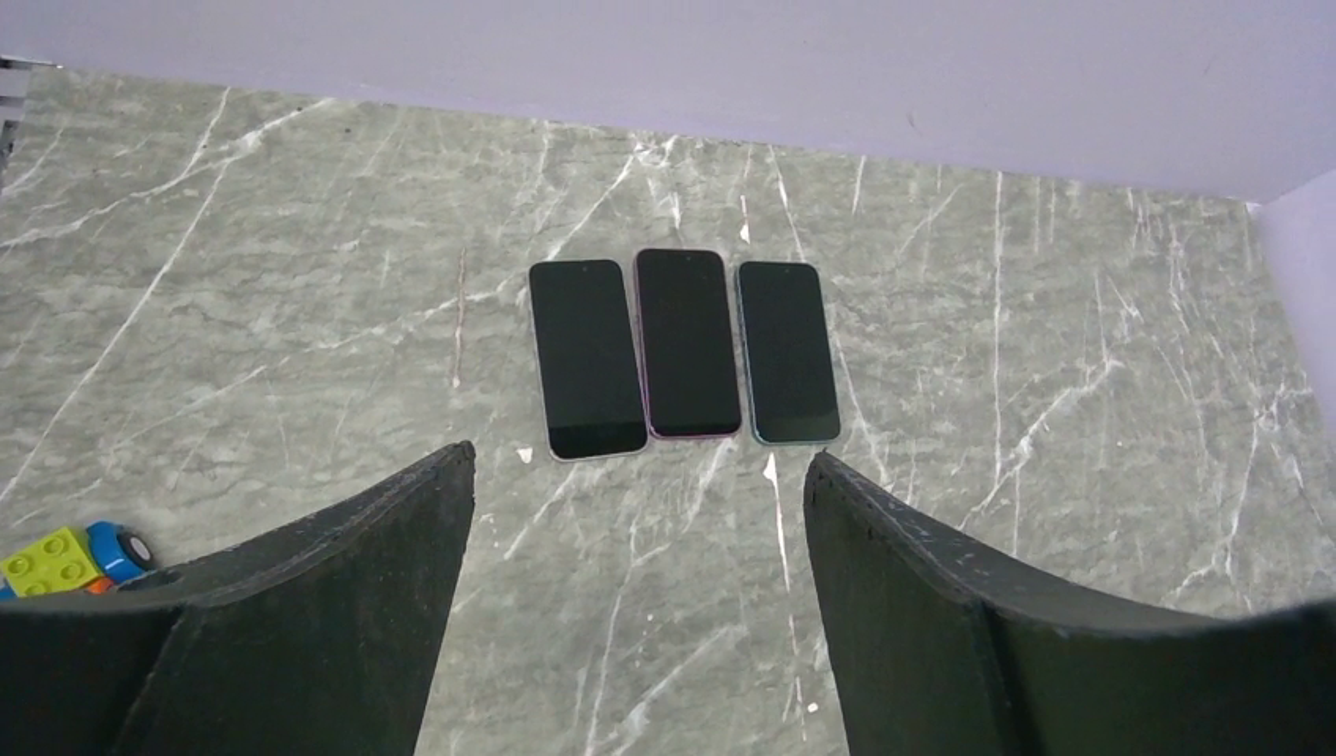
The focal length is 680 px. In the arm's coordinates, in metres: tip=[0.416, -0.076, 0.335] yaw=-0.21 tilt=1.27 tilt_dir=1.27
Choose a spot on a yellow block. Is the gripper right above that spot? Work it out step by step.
Yellow block: pixel (48, 567)
Where the gripper would land: (523, 582)
Offset right in the image ≈ -0.241 m
Offset up in the image ≈ -0.004 m
Image right, in the arm's axes = (cos(yaw), sin(yaw)) = (cos(-0.21), sin(-0.21)) = (0.978, -0.208)
Image up, in the arm's axes = (-sin(yaw), cos(yaw)) = (0.208, 0.978)
Move = offset right × image right + offset up × image up = -0.241 × (0.978, -0.208) + (-0.004) × (0.208, 0.978) = (-0.237, 0.046) m
New position = tip + move = (0.416, -0.076) + (-0.237, 0.046) = (0.179, -0.030) m
Length of the move = √((-0.237)² + 0.046²) = 0.241 m
Lined up (within 0.02 m)? 0.241 ≥ 0.02, so no
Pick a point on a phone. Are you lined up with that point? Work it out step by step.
Phone: pixel (689, 363)
Where the gripper would land: (523, 582)
Offset right in the image ≈ 0.105 m
Offset up in the image ≈ 0.157 m
Image right, in the arm's axes = (cos(yaw), sin(yaw)) = (cos(-0.21), sin(-0.21)) = (0.978, -0.208)
Image up, in the arm's axes = (-sin(yaw), cos(yaw)) = (0.208, 0.978)
Move = offset right × image right + offset up × image up = 0.105 × (0.978, -0.208) + 0.157 × (0.208, 0.978) = (0.135, 0.132) m
New position = tip + move = (0.416, -0.076) + (0.135, 0.132) = (0.551, 0.056) m
Length of the move = √(0.135² + 0.132²) = 0.189 m
Lined up (within 0.02 m)? 0.189 ≥ 0.02, so no
